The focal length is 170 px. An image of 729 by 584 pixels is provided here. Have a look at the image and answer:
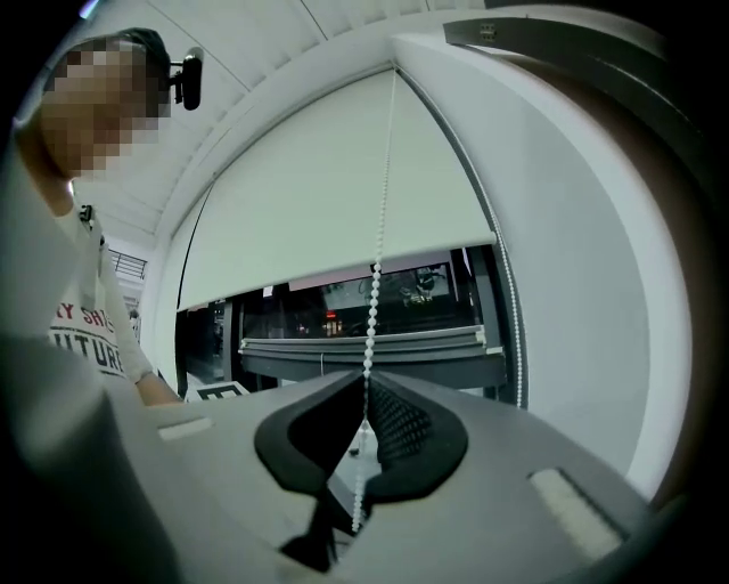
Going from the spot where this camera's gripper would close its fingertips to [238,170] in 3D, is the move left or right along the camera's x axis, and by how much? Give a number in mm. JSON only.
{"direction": "left", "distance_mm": 865}

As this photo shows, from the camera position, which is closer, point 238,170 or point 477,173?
point 477,173

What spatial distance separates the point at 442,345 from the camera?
1.086 ft

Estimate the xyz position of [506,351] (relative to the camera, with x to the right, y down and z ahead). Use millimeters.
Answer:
(272, 126, 276)

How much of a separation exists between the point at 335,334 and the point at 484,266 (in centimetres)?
39.6

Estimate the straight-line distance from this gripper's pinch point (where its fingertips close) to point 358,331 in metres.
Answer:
0.327

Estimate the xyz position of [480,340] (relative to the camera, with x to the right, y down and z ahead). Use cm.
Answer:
(22.3, 10.4, 30.2)

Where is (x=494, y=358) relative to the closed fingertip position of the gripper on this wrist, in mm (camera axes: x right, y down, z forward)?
(266, 91, 186)

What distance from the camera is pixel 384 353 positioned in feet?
1.219

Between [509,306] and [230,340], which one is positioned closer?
[509,306]

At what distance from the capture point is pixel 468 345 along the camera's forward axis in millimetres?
309

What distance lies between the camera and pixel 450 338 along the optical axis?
1.086 feet

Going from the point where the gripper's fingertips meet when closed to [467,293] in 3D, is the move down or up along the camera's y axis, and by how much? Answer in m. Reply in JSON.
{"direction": "up", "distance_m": 0.041}

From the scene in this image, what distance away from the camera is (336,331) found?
17.74 inches

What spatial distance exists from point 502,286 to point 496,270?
0.036 meters

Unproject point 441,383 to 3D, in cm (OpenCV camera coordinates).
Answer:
(15.4, 20.2, 32.2)

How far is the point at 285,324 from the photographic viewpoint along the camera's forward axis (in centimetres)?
52.1

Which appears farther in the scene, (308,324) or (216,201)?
(216,201)

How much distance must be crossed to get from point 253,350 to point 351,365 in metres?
0.390

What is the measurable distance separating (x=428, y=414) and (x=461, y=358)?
32.4 centimetres

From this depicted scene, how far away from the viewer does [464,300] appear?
1.153 ft

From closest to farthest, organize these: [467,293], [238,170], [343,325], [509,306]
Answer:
[509,306], [467,293], [343,325], [238,170]

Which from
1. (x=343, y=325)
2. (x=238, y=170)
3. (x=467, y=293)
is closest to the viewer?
(x=467, y=293)

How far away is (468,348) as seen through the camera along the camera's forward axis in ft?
1.012

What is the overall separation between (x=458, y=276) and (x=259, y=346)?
64.7 cm

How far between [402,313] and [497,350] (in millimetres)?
218

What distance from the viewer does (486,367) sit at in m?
0.295
